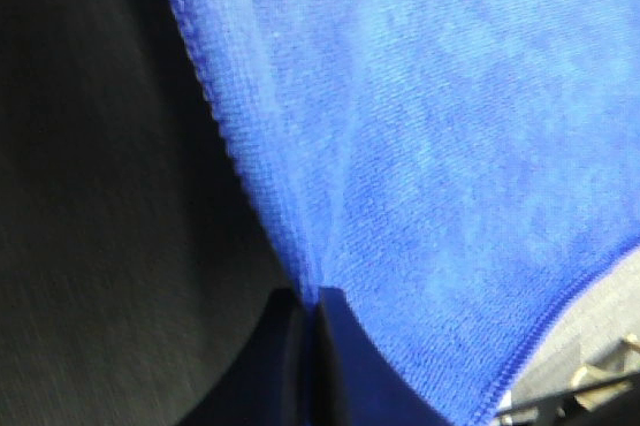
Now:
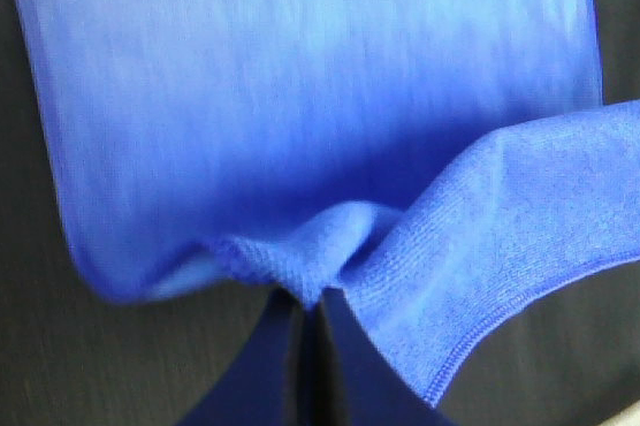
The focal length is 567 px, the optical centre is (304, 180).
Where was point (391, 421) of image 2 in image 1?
on the gripper
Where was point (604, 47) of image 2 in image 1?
out of view
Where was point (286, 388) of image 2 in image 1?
on the gripper
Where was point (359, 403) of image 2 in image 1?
on the gripper
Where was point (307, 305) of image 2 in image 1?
on the gripper
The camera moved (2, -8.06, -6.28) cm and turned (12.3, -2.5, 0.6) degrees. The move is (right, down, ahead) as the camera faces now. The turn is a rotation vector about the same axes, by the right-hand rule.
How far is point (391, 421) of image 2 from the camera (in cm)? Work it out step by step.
Same point in image 1: it moves with the camera, so can't triangulate
Estimated depth ≈ 7.1 cm
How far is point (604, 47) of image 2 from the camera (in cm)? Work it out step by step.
Same point in image 1: out of view, so can't triangulate
Estimated depth ≈ 38.4 cm
